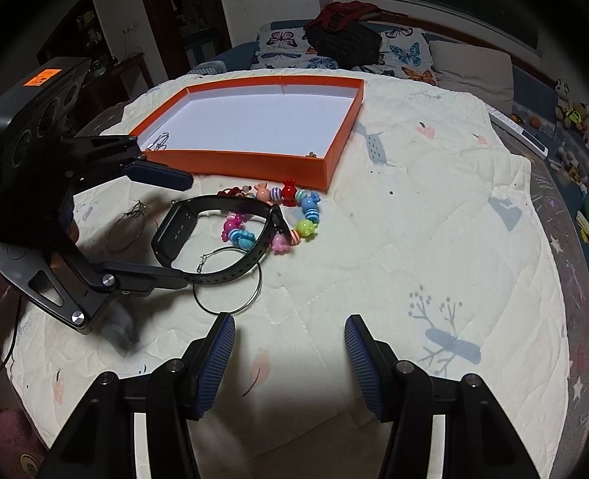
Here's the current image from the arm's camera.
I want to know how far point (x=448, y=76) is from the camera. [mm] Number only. 1034
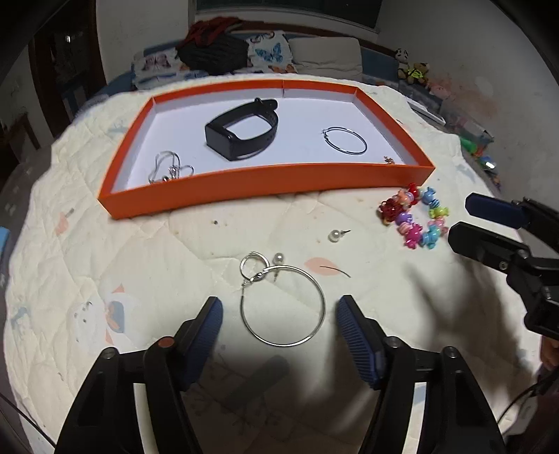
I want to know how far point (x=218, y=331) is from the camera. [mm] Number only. 110
